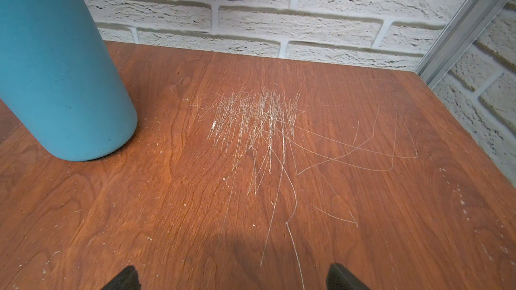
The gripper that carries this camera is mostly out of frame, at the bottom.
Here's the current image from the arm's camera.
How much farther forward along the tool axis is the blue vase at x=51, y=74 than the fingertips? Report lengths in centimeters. 10.3 cm.
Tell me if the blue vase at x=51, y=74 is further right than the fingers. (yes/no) No.
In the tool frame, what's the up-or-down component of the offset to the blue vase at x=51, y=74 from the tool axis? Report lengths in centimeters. 8.2 cm up.
